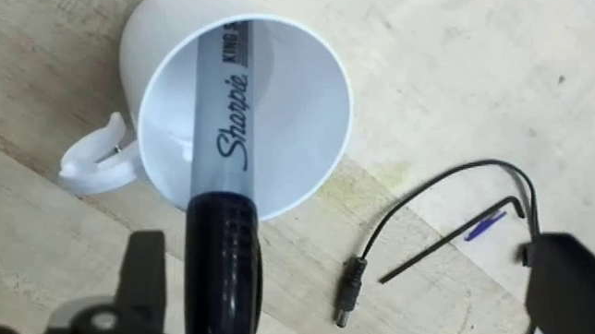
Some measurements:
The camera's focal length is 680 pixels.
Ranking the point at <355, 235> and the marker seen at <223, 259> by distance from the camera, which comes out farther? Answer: The point at <355, 235>.
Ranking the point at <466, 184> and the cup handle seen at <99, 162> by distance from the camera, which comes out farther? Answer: The point at <466, 184>.
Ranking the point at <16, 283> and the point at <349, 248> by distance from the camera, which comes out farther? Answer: The point at <349, 248>.
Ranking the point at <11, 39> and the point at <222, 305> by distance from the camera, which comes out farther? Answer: The point at <11, 39>.
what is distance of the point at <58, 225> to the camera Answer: 11.7 inches.
